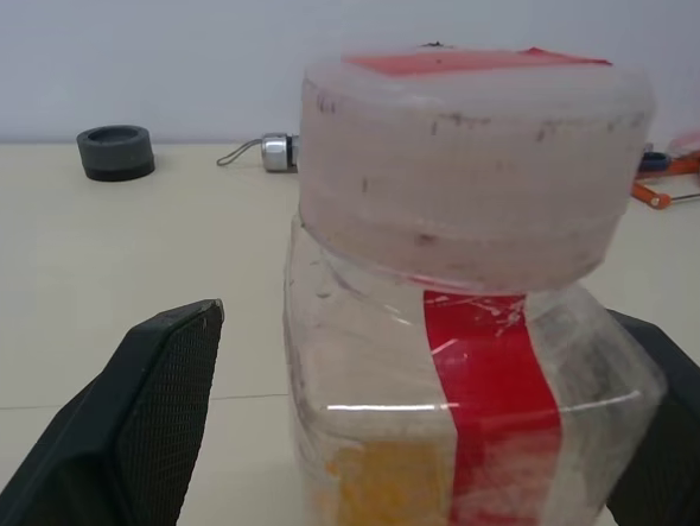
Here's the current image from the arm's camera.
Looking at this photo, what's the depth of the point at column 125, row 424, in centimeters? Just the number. 5.8
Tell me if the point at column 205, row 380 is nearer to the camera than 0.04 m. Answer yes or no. No
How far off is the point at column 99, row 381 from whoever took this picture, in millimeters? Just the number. 63
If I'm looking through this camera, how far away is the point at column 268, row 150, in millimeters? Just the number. 452
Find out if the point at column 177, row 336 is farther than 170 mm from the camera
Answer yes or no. No
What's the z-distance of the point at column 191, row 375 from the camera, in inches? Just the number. 3.1
